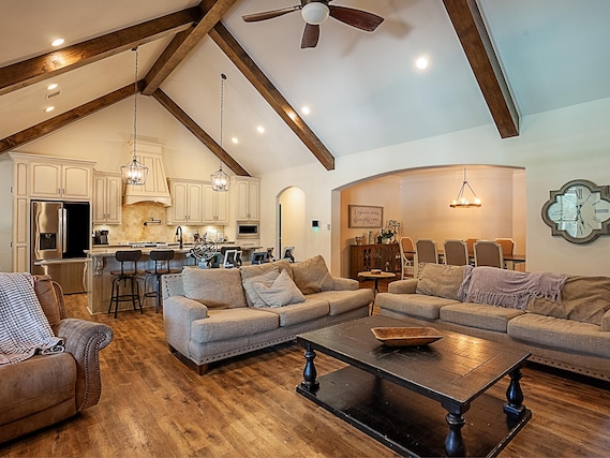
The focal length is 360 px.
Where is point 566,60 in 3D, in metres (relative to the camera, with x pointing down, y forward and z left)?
(-1.86, 3.85, -2.89)

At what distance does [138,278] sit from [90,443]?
3960 millimetres

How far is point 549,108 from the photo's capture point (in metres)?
4.46

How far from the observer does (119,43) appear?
473cm

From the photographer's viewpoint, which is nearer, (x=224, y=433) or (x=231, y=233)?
(x=224, y=433)

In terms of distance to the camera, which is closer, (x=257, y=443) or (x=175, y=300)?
(x=257, y=443)

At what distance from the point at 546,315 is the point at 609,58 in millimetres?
2789

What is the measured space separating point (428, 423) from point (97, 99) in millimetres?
8475

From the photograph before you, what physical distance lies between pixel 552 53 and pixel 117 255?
608cm

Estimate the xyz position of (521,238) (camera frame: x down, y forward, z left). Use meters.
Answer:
(0.23, 8.41, -5.20)

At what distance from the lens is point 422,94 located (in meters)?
5.06

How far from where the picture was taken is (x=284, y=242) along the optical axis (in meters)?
9.86

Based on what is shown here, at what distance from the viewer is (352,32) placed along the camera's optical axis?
4.60 m

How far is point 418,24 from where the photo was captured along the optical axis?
13.6ft

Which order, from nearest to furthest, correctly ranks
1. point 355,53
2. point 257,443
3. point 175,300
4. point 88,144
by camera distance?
point 257,443 → point 175,300 → point 355,53 → point 88,144

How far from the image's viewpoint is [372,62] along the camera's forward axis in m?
4.90

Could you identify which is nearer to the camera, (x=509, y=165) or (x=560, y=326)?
(x=560, y=326)

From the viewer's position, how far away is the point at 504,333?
11.4 feet

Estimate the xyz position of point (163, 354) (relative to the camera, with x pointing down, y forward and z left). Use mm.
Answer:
(1337, 3847, 1506)

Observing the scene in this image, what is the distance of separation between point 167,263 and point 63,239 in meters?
2.45

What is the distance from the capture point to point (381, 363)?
2.34 metres

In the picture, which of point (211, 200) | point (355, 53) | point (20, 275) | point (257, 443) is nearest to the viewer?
point (257, 443)

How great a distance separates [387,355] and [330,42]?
4.22 meters
